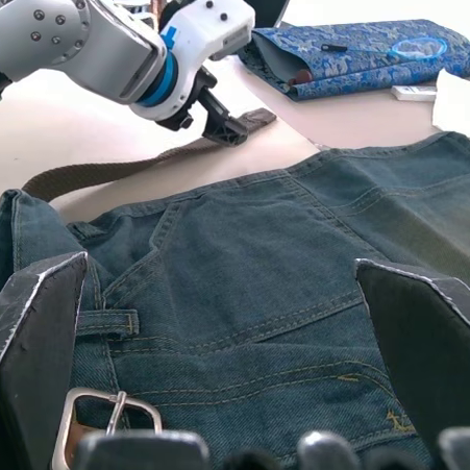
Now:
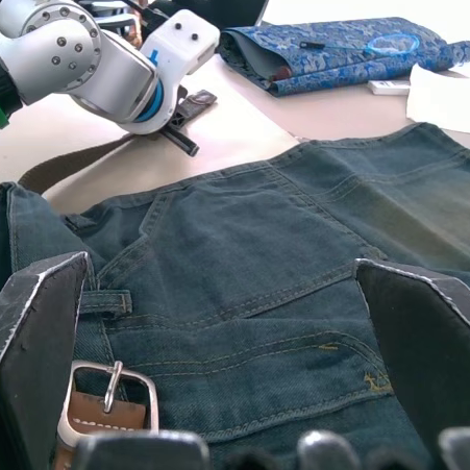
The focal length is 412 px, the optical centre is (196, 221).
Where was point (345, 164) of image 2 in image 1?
[367, 174]
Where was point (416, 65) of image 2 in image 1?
[443, 70]
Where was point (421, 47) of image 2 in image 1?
[449, 51]
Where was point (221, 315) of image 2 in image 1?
[233, 337]
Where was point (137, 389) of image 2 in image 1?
[141, 420]
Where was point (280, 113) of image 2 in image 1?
[300, 118]
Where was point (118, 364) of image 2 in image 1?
[122, 394]
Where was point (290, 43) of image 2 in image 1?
[311, 45]
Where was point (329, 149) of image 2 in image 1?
[351, 158]
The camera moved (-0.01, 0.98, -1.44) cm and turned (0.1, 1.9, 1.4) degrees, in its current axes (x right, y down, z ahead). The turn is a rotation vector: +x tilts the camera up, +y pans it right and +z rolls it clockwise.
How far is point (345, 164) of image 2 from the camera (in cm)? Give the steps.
Match in image 1: (367, 174)
Lens distortion: small
With the camera's turn undone = (367, 174) rotated by (-0.1, -1.9, -1.4) degrees = (350, 171)
Disparity in y = 171 − 164 = 7 px, too small to triangulate
Estimated depth ≈ 40.4 cm
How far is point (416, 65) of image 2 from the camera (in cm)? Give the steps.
Match in image 1: (443, 70)
Lens distortion: too large to triangulate
Estimated depth ≈ 66.4 cm
